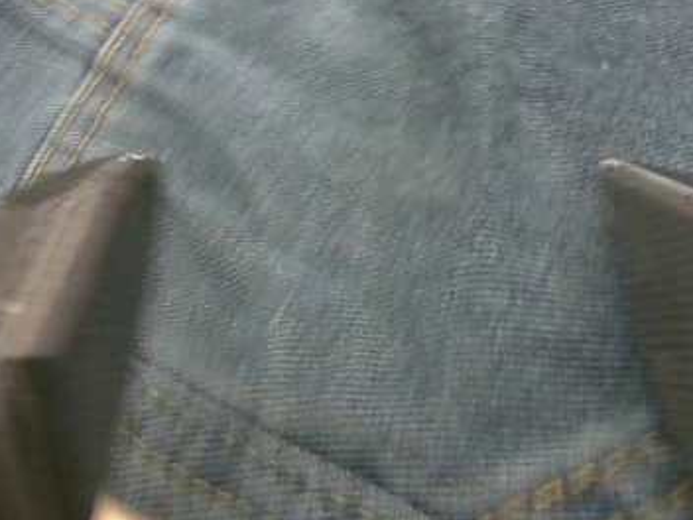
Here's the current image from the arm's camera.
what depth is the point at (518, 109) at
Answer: 118 millimetres.
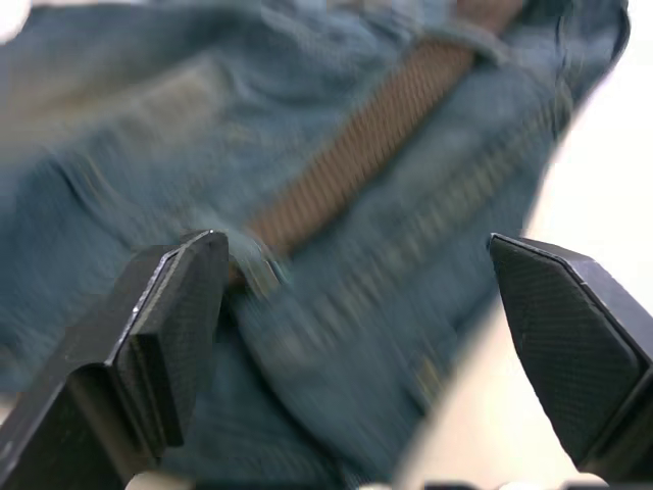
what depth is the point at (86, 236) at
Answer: 183 millimetres.
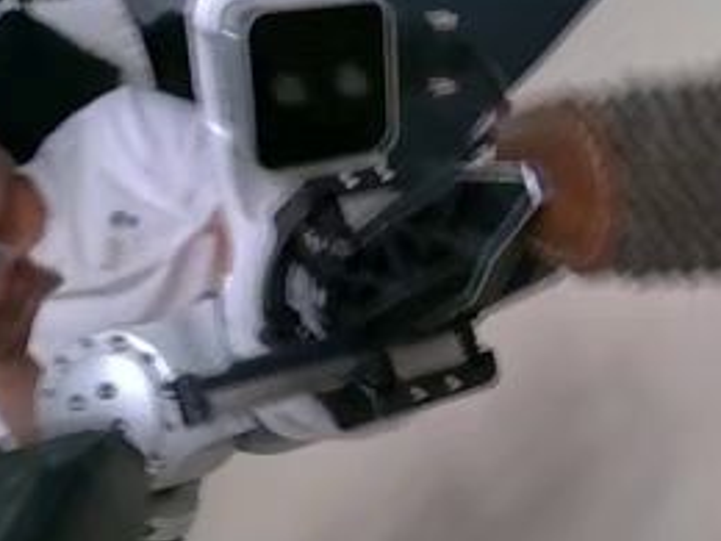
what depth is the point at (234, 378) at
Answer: 308 millimetres.
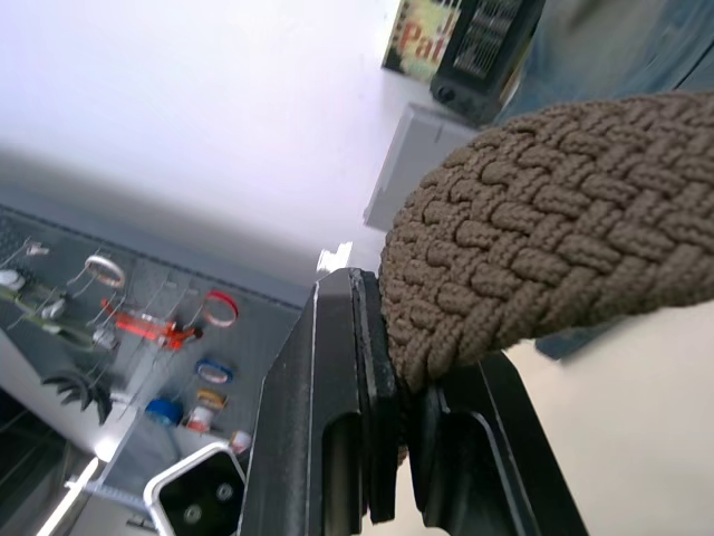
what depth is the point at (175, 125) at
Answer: 827 millimetres.
